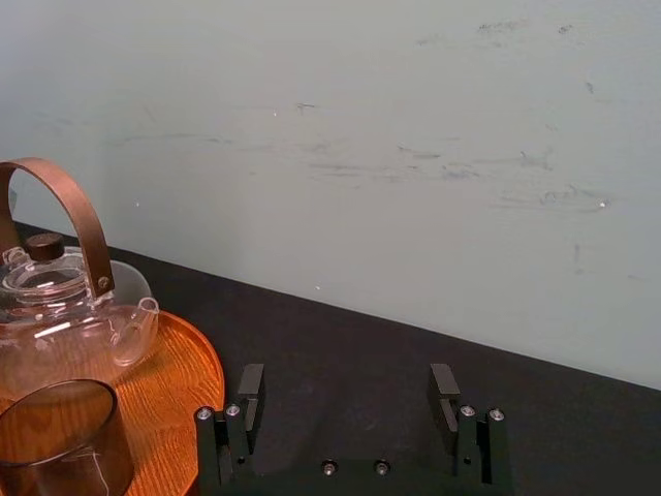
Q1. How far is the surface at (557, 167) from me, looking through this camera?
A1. 33.8 cm

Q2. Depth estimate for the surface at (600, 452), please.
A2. 29.3 cm

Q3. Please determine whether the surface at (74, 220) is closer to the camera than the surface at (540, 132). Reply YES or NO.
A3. YES

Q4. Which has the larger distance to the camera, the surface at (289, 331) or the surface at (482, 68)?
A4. the surface at (289, 331)

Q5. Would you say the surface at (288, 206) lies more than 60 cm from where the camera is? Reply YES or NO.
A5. NO

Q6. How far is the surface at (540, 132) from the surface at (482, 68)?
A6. 7.2 cm

